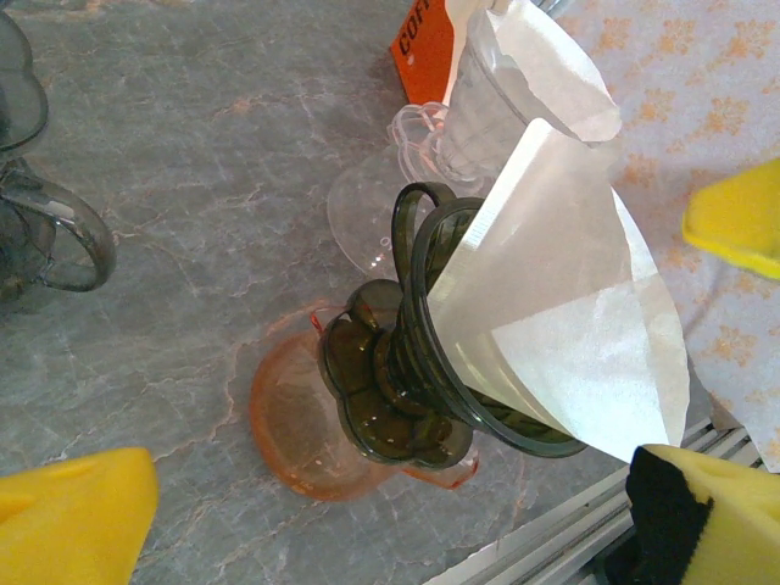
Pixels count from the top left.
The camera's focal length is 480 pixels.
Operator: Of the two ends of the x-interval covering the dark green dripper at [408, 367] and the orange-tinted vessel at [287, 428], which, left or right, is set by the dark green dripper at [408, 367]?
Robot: right
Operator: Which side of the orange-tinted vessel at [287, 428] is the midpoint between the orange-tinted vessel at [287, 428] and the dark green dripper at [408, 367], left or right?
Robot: right
